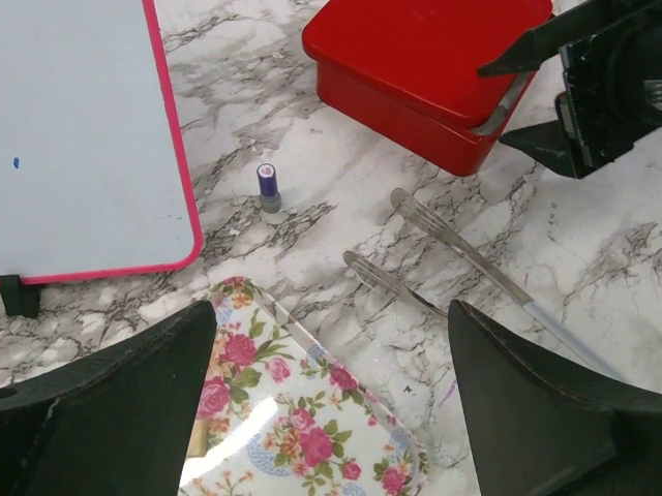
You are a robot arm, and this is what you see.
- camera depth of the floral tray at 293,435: 12.9 inches
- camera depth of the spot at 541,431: 3.0 inches
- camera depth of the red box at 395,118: 16.1 inches
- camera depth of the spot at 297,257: 15.2 inches
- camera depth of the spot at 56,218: 12.6 inches
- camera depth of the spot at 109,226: 12.9 inches
